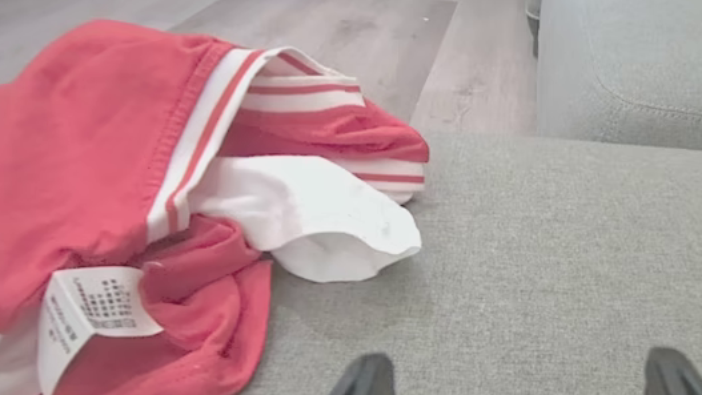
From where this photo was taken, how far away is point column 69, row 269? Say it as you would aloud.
two hundred forty millimetres
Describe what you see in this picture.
A crumpled red piece of clothing with white and red striped trim lies on a grey fabric seat, with white cloth poking out of it and a white label showing. Pale wood-look flooring is visible behind it, and two dark gripper tips appear at the bottom edge.
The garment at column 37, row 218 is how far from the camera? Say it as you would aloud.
two hundred fifty-four millimetres
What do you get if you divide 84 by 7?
12
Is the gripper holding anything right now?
No, nothing.
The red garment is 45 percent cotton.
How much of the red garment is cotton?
45 percent
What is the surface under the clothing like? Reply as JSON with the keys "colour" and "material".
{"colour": "grey", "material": "fabric"}
